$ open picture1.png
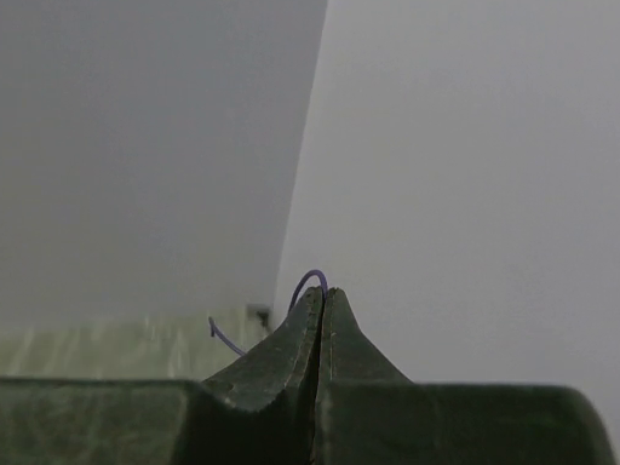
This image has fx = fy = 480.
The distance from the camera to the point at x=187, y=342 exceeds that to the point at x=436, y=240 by 31.2 cm.
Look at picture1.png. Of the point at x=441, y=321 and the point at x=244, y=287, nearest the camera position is the point at x=441, y=321.
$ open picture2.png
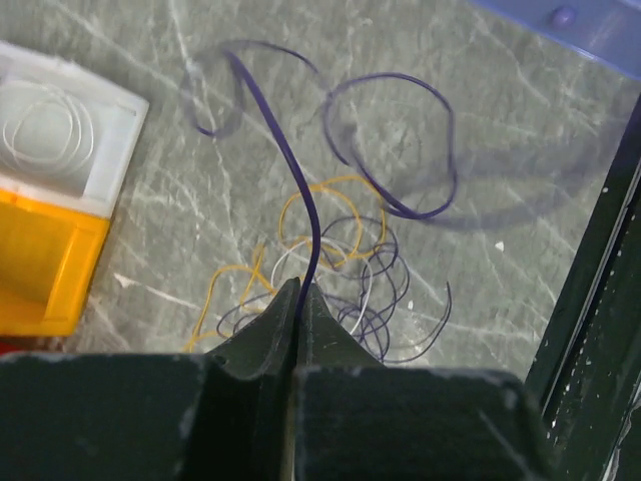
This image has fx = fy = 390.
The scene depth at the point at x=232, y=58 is 40.4 cm.
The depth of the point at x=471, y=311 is 39.0 cm.
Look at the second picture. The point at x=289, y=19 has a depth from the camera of 40.1 cm.
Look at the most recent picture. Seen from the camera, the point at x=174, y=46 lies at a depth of 40.7 cm.
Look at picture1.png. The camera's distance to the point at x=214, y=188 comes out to 70.4 cm.
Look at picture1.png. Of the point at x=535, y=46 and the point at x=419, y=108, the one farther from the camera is the point at x=419, y=108.
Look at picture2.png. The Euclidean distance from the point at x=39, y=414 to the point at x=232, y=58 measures 43.1 cm.
